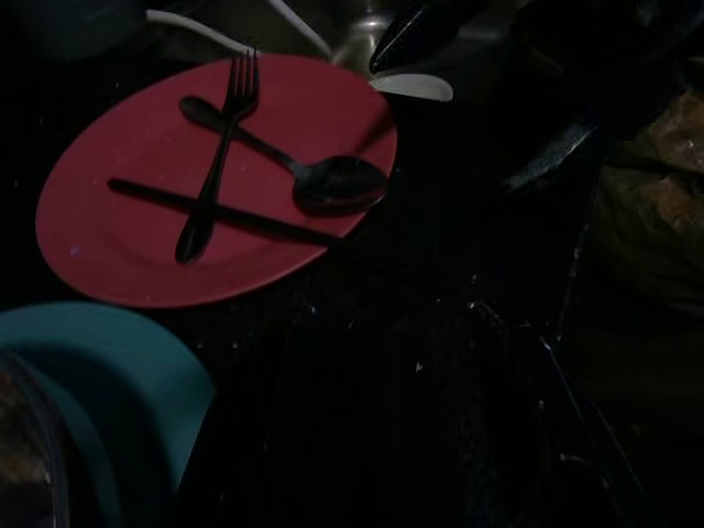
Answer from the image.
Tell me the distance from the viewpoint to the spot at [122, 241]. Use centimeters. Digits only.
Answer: 24.0
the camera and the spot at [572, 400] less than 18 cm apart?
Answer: Yes.
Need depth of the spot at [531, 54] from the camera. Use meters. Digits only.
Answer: 0.195
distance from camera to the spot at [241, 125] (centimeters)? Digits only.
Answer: 29.3
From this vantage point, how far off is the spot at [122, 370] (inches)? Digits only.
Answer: 7.3
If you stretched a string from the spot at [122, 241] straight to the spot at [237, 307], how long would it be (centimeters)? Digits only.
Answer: 8.7
